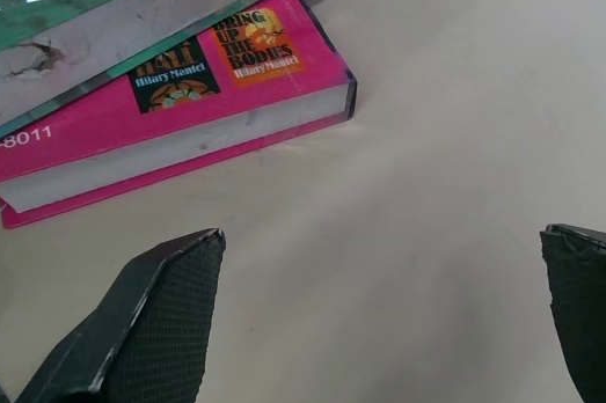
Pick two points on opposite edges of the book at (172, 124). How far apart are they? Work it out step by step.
Real size ≈ 14.5 cm
Opposite edges: (1, 211), (332, 45)
Apparent size = √((332 − 1)² + (211 − 45)²) = 370 px
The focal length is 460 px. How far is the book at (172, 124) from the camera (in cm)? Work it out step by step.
Depth = focal length × real size ÷ apparent size = 460 × 14.5 ÷ 370 = 18.0 cm
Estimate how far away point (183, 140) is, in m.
0.175
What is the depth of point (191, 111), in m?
0.173
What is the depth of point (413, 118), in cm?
21.0
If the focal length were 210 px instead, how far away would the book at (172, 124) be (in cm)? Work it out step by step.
Depth = focal length × real size ÷ apparent size = 210 × 14.5 ÷ 370 = 8.2 cm
